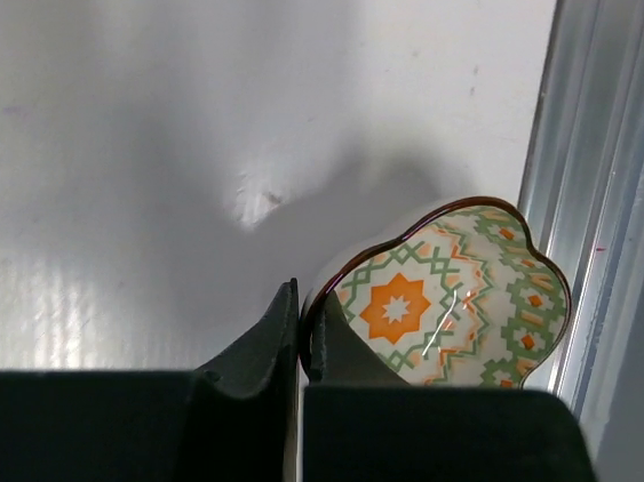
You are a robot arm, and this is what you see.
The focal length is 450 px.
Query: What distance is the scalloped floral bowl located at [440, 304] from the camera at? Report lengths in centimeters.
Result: 17 centimeters
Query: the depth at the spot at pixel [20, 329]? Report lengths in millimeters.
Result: 139 millimeters
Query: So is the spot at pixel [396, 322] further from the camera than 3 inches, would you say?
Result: Yep
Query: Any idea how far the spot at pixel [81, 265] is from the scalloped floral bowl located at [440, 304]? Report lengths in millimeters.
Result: 125 millimeters
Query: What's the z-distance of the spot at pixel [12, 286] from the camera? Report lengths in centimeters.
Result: 14 centimeters
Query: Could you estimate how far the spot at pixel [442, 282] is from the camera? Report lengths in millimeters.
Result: 165 millimeters
